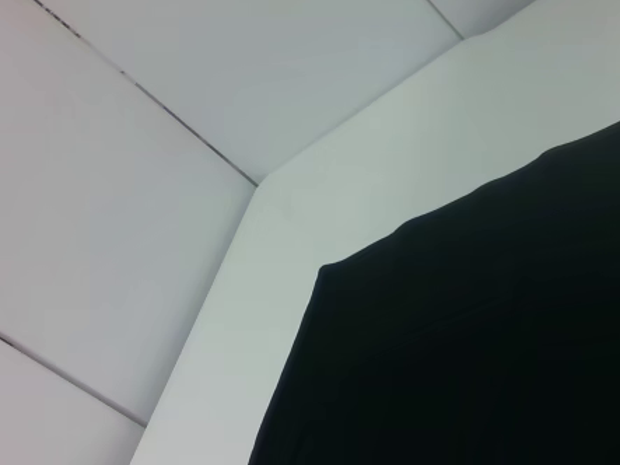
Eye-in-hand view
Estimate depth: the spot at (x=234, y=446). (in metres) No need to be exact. 0.76 m
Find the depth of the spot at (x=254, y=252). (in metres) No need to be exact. 1.04 m
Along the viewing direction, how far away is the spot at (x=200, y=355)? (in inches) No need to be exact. 38 in
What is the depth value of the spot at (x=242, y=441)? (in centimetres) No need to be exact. 76 cm
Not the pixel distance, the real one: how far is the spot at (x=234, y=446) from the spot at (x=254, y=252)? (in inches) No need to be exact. 13 in
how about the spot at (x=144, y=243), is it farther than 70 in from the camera No
